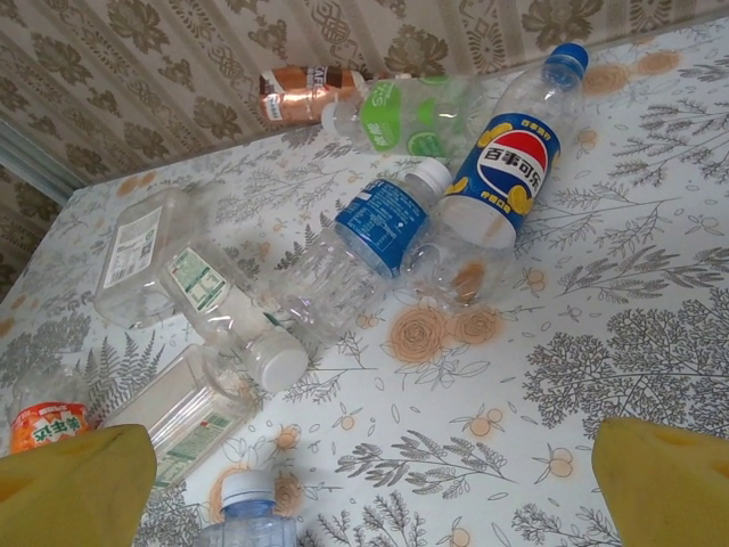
The true width of the plastic bottle at pixel (x=457, y=264) is 0.052 m.
From where the picture was taken, the orange-label bottle at pixel (x=41, y=424) is about 0.357 m away.
